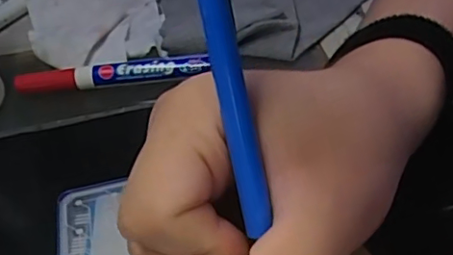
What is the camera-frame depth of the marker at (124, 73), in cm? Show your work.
Opposite edges: (13, 86), (210, 63)
Actual size across the line of sight: about 13.3 cm
Apparent size = sqrt((210 - 13)^2 + (86 - 63)^2) = 198 px
Focal length: about 560 px
Depth = focal length * actual size / apparent size = 560 * 13.3 / 198 = 37.6 cm
